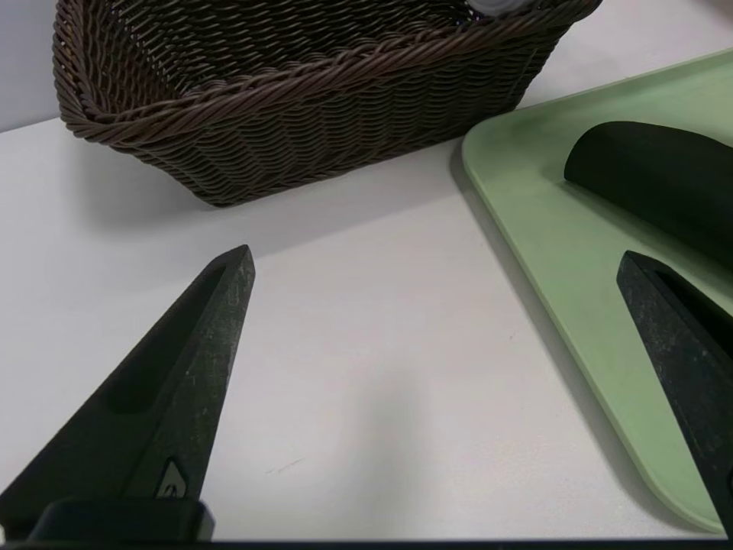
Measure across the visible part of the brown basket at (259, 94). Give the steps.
Physical size ~ 27.1 cm
Edges: (59, 103), (517, 103)
Size in pixels = 517 - 59 = 458 px
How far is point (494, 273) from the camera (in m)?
0.28
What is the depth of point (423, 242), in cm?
30.1
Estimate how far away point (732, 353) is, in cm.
8.8
